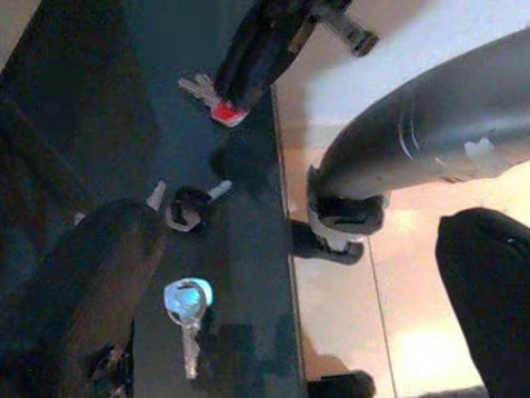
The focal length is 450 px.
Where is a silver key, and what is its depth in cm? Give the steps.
Position in the image: (188, 315)
Edge pixels: (188, 278), (188, 378)
Apparent size = 378 - 278 = 100 px
Actual size ≈ 5.6 cm
Depth = focal length · actual size / apparent size = 450 · 5.6 / 100 = 25.2 cm
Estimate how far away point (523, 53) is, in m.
0.291
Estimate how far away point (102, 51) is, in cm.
31.5
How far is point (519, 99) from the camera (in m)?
0.293
